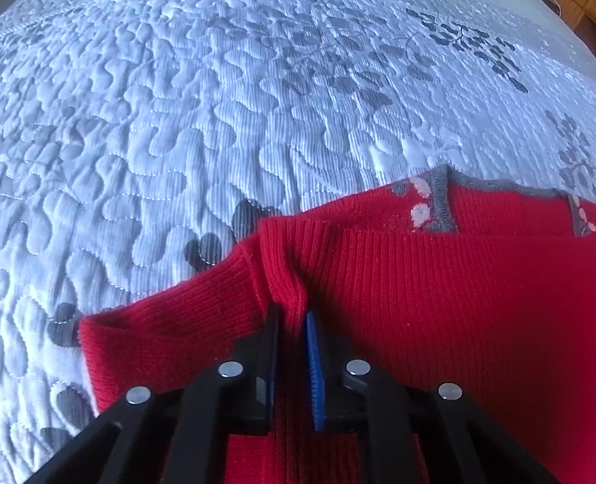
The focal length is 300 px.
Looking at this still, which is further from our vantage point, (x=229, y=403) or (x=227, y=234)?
(x=227, y=234)

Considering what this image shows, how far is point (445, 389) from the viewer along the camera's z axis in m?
0.07

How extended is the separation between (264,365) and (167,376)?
0.136 feet

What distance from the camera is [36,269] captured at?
0.11 m

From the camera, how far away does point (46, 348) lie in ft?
0.31

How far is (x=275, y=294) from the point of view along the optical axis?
0.391 feet

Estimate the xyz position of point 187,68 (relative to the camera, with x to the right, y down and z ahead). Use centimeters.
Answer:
(-8.1, -12.9, 18.5)

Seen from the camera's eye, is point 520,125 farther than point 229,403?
Yes

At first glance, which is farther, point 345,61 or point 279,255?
point 345,61

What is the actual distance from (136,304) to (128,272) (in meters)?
0.02

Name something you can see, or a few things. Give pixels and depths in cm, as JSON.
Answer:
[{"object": "bed", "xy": [192, 121], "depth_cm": 16.5}, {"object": "red sweater", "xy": [461, 316], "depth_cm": 12.3}]

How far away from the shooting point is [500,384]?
0.356ft

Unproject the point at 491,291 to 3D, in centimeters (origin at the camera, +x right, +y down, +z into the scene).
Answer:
(9.9, 2.6, 12.9)

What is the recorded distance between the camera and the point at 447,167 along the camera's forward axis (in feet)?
0.54

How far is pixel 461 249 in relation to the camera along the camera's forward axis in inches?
5.44

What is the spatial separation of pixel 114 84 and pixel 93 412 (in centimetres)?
21.3

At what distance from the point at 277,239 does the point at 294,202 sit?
0.099ft

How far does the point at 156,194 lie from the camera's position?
0.14 m
